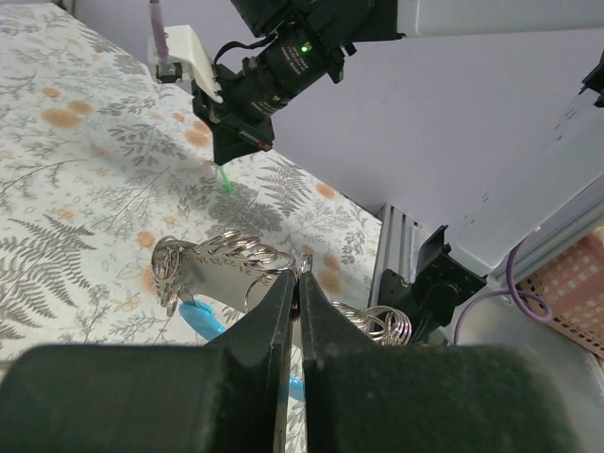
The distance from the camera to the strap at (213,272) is 0.177 metres.
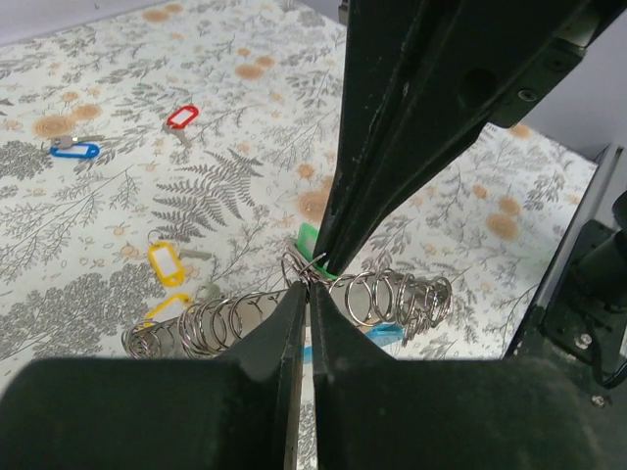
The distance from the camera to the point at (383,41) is 0.088 metres.
